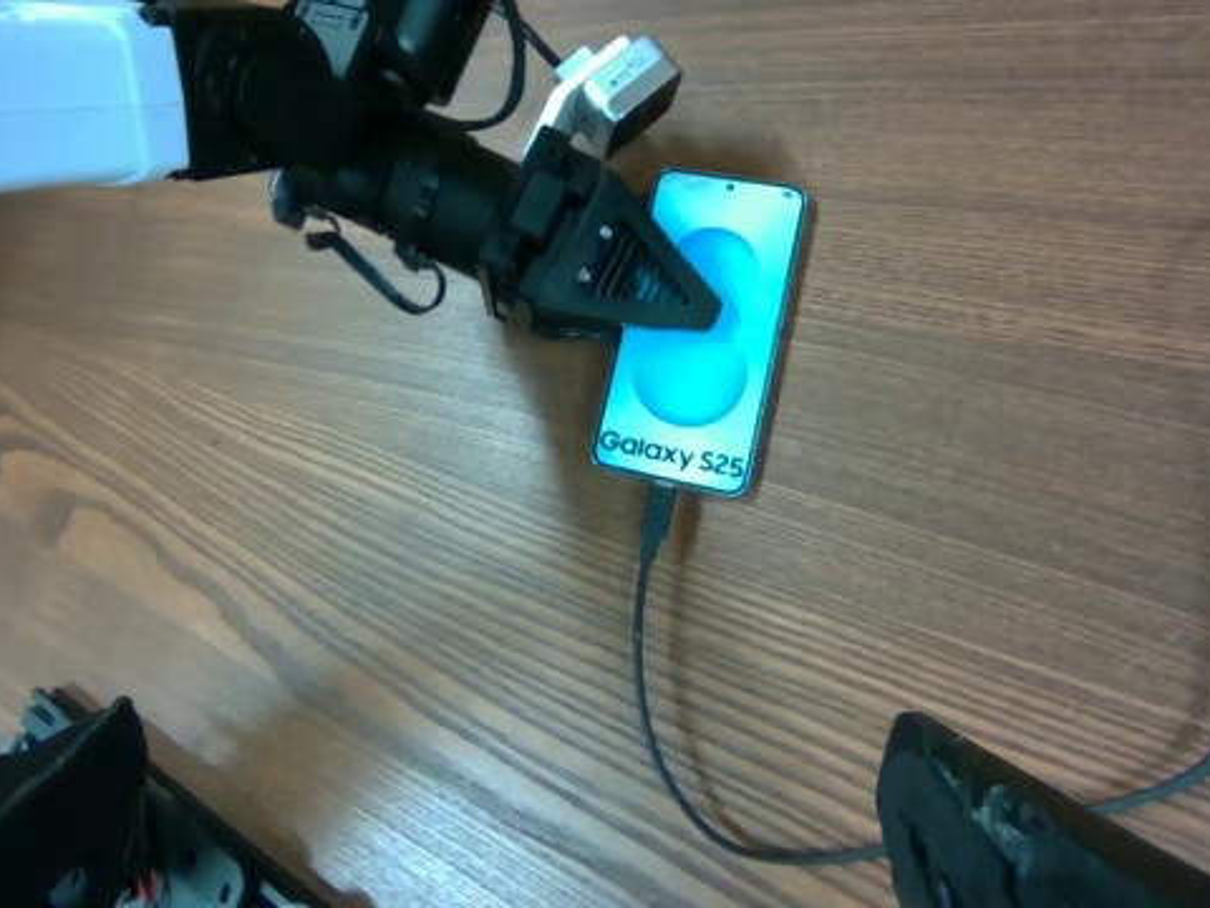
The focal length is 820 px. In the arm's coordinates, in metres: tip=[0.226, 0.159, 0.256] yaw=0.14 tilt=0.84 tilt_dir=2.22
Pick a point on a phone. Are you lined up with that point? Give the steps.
Phone: at (689, 379)
Going straight down, the gripper lands at: (838, 709)
Error right in the picture ~ -0.048 m
Error up in the picture ~ 0.141 m
Picture right, in the arm's axes = (cos(yaw), sin(yaw)) = (cos(0.14), sin(0.14)) = (0.990, 0.140)
Picture up, in the arm's axes = (-sin(yaw), cos(yaw)) = (-0.140, 0.990)
Move = error right * picture right + error up * picture up = -0.048 * (0.990, 0.140) + 0.141 * (-0.140, 0.990) = (-0.067, 0.133) m
New position = tip + move = (0.226, 0.159) + (-0.067, 0.133) = (0.159, 0.292) m
Distance to move = sqrt((-0.067)**2 + 0.133**2) = 0.149 m
Lined up (within 0.02 m)? 0.149 >= 0.02, so no
